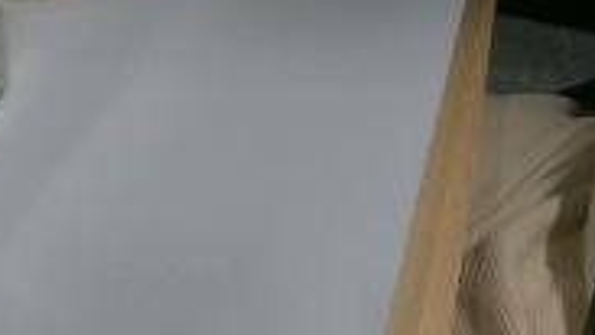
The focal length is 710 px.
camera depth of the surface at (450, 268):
21.7 cm
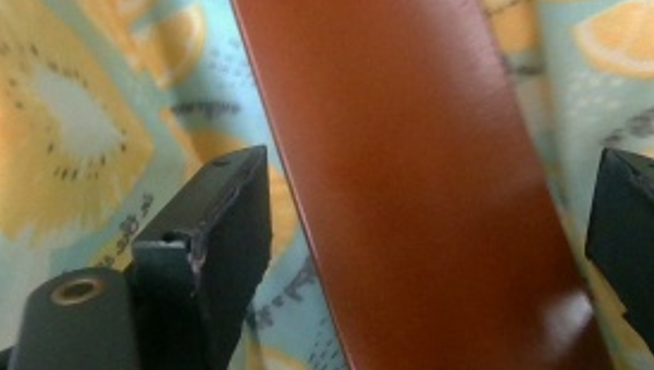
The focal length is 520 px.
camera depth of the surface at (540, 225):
8.9 cm
